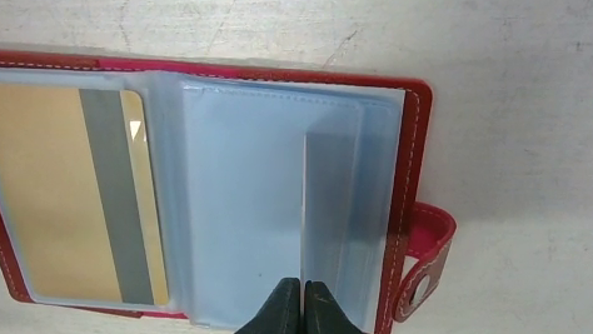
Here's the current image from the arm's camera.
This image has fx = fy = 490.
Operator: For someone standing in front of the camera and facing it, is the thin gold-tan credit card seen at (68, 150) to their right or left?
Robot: right
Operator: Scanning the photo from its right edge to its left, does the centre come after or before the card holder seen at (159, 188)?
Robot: before
